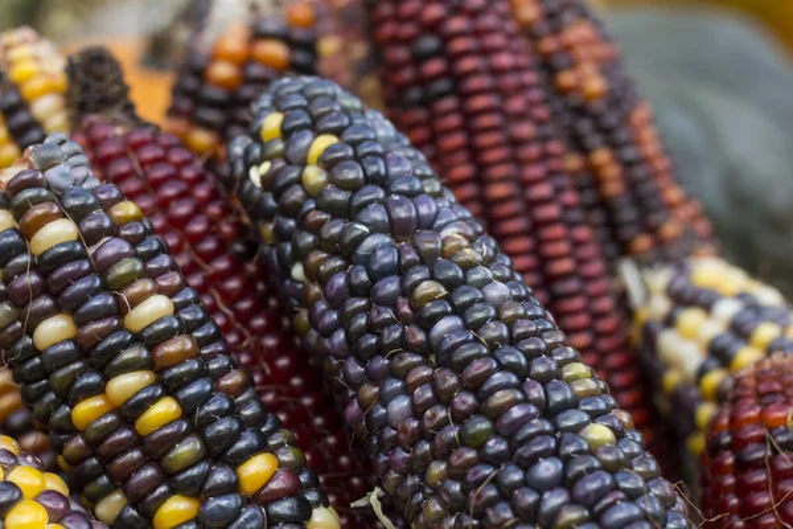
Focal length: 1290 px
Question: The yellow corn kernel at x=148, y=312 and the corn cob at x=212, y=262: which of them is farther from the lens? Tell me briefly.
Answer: Probably the corn cob.

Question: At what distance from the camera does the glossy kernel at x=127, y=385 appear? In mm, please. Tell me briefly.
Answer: Roughly 194 mm.

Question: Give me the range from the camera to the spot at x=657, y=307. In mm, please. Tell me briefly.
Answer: 284 mm.

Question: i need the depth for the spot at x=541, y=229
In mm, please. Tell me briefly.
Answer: Around 270 mm.

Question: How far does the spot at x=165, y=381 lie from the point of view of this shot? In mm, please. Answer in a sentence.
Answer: That's 196 mm.

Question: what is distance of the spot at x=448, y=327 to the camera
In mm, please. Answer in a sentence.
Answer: That's 194 mm.

